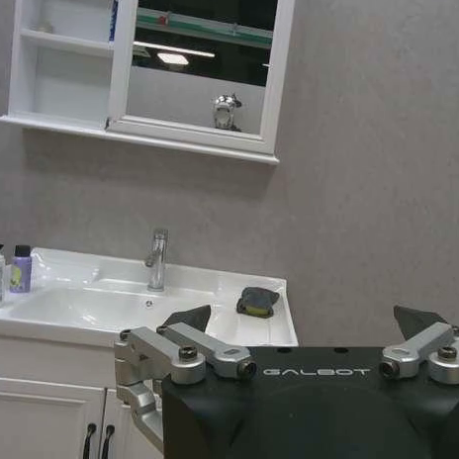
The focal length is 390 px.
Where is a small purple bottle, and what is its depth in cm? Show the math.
Pixel: (21, 269)
Endpoints: (19, 292), (22, 246)
Apparent size = sqrt((22 - 19)**2 + (292 - 246)**2) = 46 px
True size ~ 11.4 cm
Distance = focal length * true size / apparent size = 390 * 11.4 / 46 = 96.7 cm
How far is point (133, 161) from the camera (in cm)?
112.9
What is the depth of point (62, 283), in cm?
106.0
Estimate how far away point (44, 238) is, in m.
1.146
